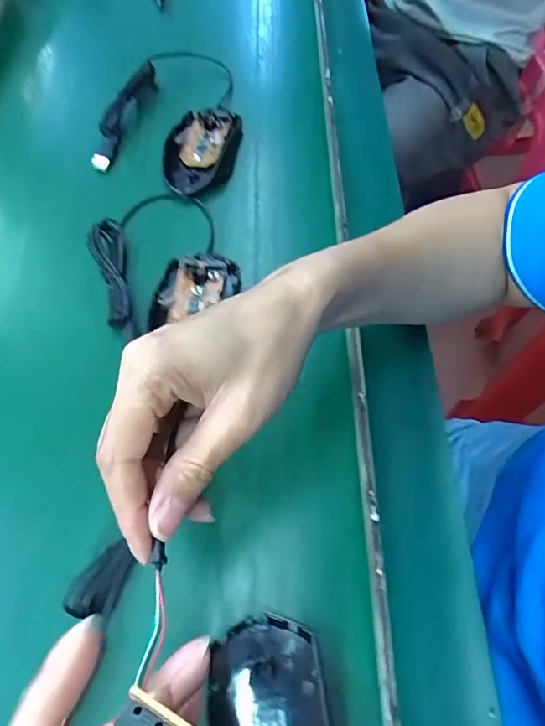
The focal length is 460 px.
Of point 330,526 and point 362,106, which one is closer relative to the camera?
point 330,526

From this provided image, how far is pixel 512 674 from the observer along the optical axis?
0.302m

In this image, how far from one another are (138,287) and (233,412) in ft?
0.784

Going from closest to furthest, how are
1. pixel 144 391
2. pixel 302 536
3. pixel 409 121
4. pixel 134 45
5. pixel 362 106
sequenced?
pixel 144 391 → pixel 302 536 → pixel 362 106 → pixel 134 45 → pixel 409 121

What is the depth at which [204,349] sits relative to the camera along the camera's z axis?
0.187 metres

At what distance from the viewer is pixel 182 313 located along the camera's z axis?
1.166 ft

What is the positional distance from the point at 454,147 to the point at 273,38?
37.6cm

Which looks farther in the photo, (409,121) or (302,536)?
(409,121)

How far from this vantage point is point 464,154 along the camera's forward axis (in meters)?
0.820

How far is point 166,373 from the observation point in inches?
7.19

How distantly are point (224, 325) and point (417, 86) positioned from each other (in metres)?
0.795

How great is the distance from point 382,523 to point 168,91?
0.495m

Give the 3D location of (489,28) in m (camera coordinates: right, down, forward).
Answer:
(0.340, -0.526, 0.729)

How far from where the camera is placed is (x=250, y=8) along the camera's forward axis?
638 mm

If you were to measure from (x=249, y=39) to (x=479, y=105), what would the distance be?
1.357 feet

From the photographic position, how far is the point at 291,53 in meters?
0.571

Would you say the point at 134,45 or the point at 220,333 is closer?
the point at 220,333

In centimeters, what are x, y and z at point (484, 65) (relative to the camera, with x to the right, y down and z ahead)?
(34.0, -47.8, 74.7)

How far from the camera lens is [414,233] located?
293mm

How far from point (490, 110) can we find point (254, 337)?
2.832 ft

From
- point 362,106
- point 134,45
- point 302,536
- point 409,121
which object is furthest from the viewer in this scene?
point 409,121

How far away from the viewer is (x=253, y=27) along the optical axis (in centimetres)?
63.5

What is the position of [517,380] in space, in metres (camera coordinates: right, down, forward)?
(0.447, 0.031, 0.846)
